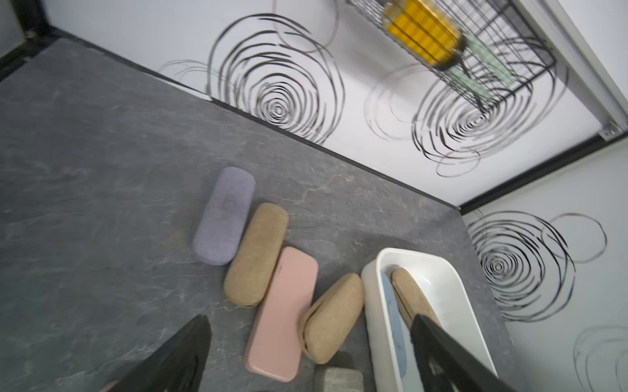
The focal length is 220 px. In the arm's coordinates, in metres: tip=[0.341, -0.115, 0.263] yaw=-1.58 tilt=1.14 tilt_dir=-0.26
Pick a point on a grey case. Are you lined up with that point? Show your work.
Grey case: at (221, 226)
Going straight down, the gripper lands at: (216, 347)
Error right in the image ≈ -0.031 m (as if seen from straight overhead; perspective puts the point's pixel right of the landing spot)
Error up in the image ≈ 0.136 m
Image right, in the arm's axes = (cos(yaw), sin(yaw)) = (cos(-1.58), sin(-1.58)) = (-0.009, -1.000)
Image up, in the arm's axes = (-sin(yaw), cos(yaw)) = (1.000, -0.009)
Move = error right * image right + error up * image up = -0.031 * (-0.009, -1.000) + 0.136 * (1.000, -0.009) = (0.136, 0.030) m
New position = tip + move = (0.341, -0.115) + (0.136, 0.030) = (0.477, -0.085) m
Length of the move = sqrt(0.136^2 + 0.030^2) = 0.139 m
Lined up (within 0.02 m)? 0.139 >= 0.02, so no
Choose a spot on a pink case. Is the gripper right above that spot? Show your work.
Pink case: at (273, 349)
Going straight down, the gripper lands at: (216, 347)
Error right in the image ≈ 0.066 m
Error up in the image ≈ -0.001 m
Image right, in the arm's axes = (cos(yaw), sin(yaw)) = (cos(-1.58), sin(-1.58)) = (-0.009, -1.000)
Image up, in the arm's axes = (-sin(yaw), cos(yaw)) = (1.000, -0.009)
Move = error right * image right + error up * image up = 0.066 * (-0.009, -1.000) + (-0.001) * (1.000, -0.009) = (-0.002, -0.066) m
New position = tip + move = (0.341, -0.115) + (-0.002, -0.066) = (0.339, -0.181) m
Length of the move = sqrt((-0.002)^2 + (-0.066)^2) = 0.066 m
Lined up (within 0.02 m)? 0.066 >= 0.02, so no
